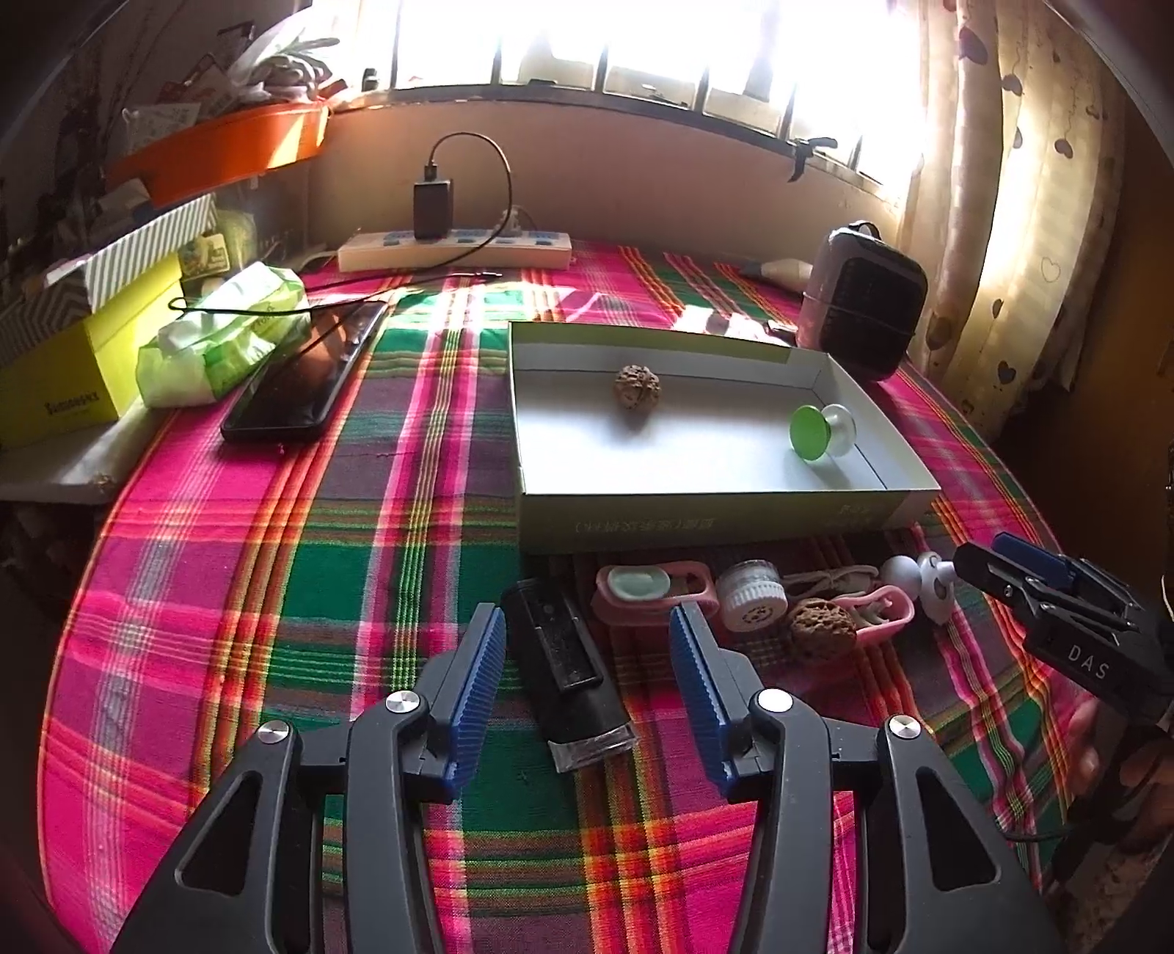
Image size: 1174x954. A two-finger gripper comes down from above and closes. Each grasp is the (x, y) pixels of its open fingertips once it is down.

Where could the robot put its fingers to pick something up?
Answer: [[593, 394], [671, 414]]

